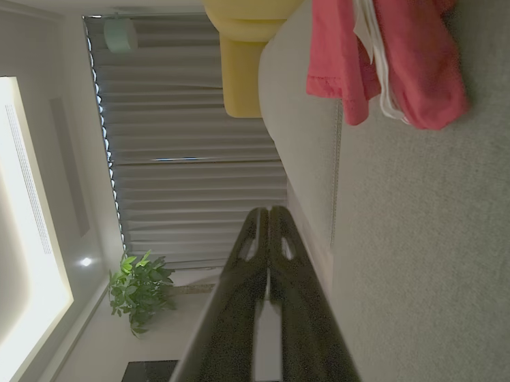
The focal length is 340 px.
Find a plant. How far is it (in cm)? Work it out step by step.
Pixel: (139, 284)
Edges: (120, 265), (158, 310)
Apparent size = sqrt((158 - 120)^2 + (310 - 265)^2) = 59 px
True size: about 63.6 cm
Distance from the camera = focal length * true size / apparent size = 340 * 63.6 / 59 = 366.5 cm
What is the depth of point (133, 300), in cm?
345.6
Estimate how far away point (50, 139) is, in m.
3.165
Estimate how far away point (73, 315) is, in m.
3.501
